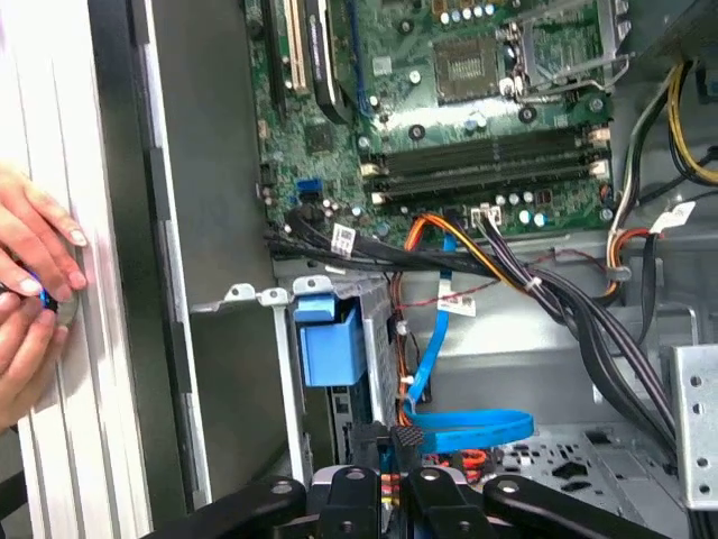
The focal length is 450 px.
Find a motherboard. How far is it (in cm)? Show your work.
Location: (460, 109)
Endpoints: (258, 122), (608, 122)
Size in pixels = 608 - 258 = 350 px
Actual size ~ 24.3 cm
Distance from the camera = focal length * actual size / size in pixels = 450 * 24.3 / 350 = 31.2 cm
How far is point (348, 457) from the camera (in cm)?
19.9
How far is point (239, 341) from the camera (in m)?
0.28
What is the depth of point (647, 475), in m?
0.26
